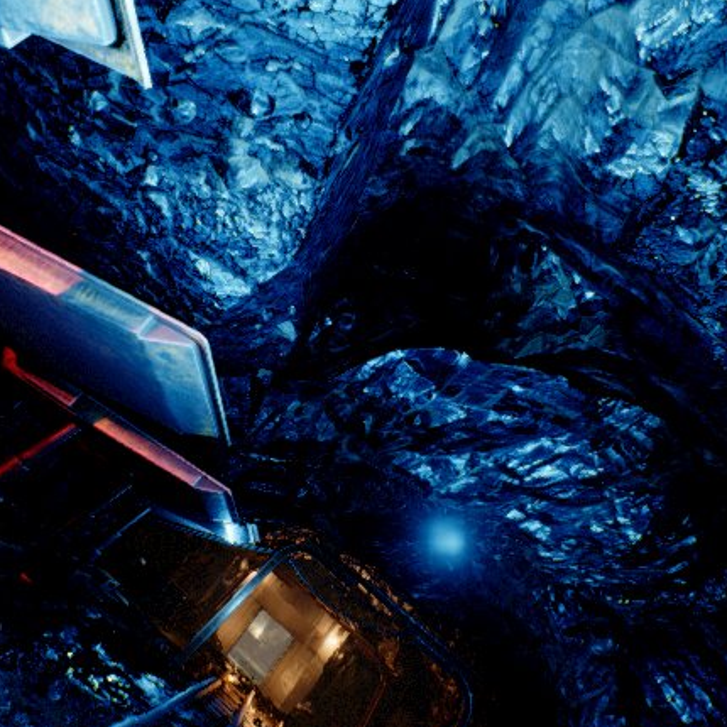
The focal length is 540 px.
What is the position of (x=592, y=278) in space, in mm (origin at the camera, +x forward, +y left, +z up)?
(3947, -1629, 622)

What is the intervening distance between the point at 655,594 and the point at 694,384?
3540 mm

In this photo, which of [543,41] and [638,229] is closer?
[543,41]

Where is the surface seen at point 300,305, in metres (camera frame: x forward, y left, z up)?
(3.51, 0.42, 0.39)

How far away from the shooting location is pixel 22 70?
6.75 ft

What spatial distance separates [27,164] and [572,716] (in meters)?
9.22

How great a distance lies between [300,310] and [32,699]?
357 cm

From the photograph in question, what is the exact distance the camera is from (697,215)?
2.77 m

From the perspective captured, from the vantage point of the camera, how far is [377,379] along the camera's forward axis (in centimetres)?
494

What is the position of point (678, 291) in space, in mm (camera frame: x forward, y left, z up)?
(3355, -1893, 443)

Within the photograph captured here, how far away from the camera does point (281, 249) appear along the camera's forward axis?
2764 mm

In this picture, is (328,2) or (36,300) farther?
(36,300)

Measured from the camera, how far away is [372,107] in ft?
7.76

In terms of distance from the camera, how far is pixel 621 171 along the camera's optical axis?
2.91 m

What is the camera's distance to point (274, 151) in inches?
88.4

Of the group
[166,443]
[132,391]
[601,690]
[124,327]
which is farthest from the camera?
[601,690]

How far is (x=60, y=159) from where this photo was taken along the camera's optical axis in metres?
2.47

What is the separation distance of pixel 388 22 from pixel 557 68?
60.2 inches

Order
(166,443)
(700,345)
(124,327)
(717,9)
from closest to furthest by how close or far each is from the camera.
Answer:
(717,9)
(124,327)
(700,345)
(166,443)

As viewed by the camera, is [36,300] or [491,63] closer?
[491,63]

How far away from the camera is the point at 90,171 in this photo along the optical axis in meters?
2.47

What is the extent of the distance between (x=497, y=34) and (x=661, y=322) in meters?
2.32

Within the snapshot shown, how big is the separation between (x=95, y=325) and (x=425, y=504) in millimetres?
6340
